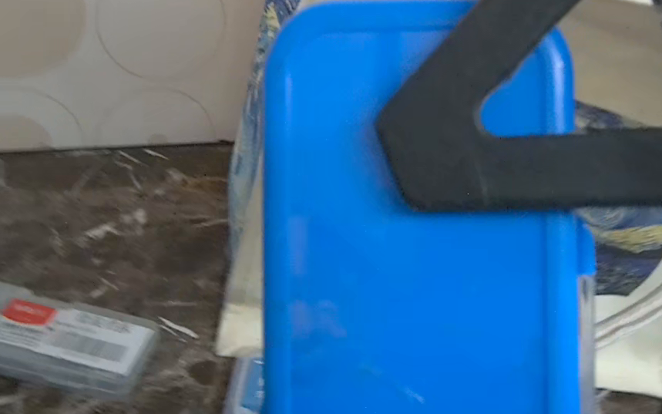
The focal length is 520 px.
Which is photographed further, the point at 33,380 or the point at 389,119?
the point at 33,380

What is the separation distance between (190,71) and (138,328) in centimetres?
25.5

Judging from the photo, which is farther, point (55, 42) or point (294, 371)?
point (55, 42)

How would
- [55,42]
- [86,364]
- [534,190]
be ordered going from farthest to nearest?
[55,42]
[86,364]
[534,190]

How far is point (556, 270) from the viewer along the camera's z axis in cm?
7.5

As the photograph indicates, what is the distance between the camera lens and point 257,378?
33.0 centimetres

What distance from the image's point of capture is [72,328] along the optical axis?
0.333m

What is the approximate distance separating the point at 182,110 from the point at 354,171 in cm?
48.2

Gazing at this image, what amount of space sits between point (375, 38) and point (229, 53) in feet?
1.523

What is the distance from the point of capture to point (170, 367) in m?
0.346

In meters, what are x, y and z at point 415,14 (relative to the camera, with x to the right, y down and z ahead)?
(0.014, -0.029, 0.079)

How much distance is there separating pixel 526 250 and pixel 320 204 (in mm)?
32

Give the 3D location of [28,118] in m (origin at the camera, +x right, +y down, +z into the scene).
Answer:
(-0.245, -0.074, 0.485)

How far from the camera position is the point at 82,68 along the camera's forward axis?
1.565 ft

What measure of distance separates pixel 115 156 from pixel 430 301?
0.450 metres

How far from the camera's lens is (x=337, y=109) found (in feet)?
0.268

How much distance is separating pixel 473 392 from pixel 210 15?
47.0cm

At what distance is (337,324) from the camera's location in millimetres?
82

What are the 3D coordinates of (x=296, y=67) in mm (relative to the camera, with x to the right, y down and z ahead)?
(-5, -21, 83)

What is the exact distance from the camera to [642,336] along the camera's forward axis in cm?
38.8

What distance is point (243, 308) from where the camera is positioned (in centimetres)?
35.8

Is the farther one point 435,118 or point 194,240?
point 194,240

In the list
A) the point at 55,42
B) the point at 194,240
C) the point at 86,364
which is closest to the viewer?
the point at 86,364
